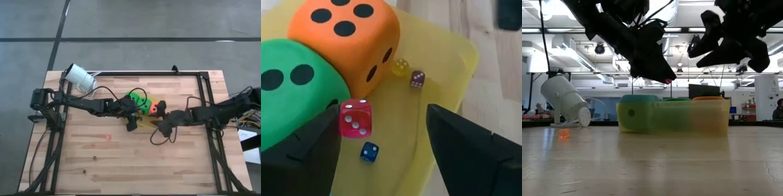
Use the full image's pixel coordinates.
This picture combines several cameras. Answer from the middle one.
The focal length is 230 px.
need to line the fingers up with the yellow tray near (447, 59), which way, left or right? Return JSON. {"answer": "right"}
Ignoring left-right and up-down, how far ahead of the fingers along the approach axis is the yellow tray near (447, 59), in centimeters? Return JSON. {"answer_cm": 16.2}
